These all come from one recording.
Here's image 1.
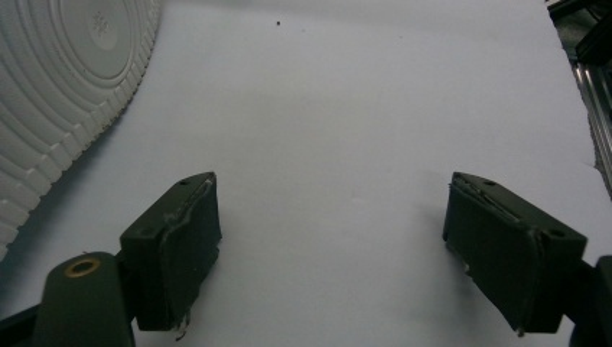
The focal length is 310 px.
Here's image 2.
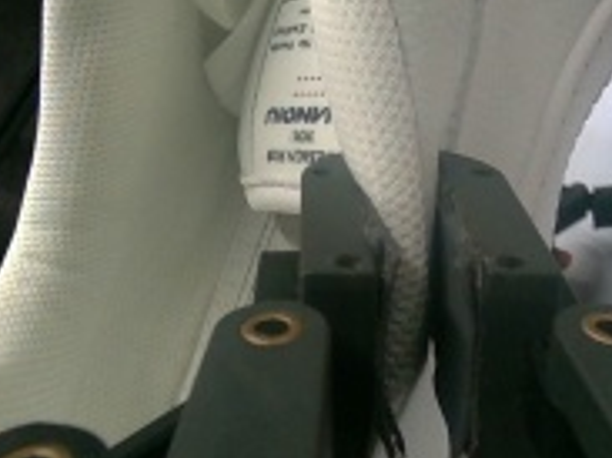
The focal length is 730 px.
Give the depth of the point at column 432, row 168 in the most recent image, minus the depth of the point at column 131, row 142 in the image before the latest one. -2.0 centimetres
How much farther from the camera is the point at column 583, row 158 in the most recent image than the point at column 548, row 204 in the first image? 37.2 centimetres
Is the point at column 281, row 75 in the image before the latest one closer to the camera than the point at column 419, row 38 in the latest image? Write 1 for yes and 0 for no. 0
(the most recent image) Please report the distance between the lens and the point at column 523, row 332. approx. 7.7 centimetres
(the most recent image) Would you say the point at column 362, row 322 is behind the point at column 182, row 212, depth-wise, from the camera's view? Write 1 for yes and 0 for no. 0
